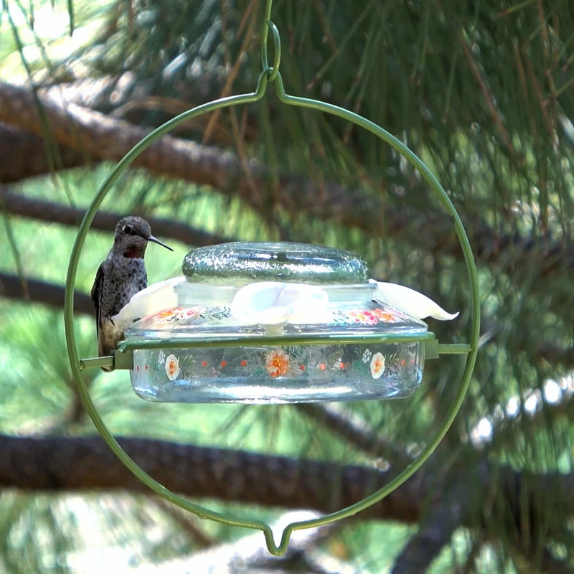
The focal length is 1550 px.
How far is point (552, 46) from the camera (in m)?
1.048
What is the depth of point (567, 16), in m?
1.032
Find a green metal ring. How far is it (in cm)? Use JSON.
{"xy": [71, 330], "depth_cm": 76.8}
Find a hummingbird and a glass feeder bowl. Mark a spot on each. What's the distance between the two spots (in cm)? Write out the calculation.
Hummingbird: pixel (120, 278), depth ≈ 93.7 cm
Glass feeder bowl: pixel (267, 344), depth ≈ 72.1 cm
Difference across the image ≈ 9.7 cm
Depth difference = 93.7 − 72.1 = 21.6 cm
Distance = √(difference across the image² + depth difference²) = √(9.7² + 21.6²) = 23.7 cm
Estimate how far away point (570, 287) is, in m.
1.152
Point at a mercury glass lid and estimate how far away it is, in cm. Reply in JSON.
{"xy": [273, 263], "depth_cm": 80.2}
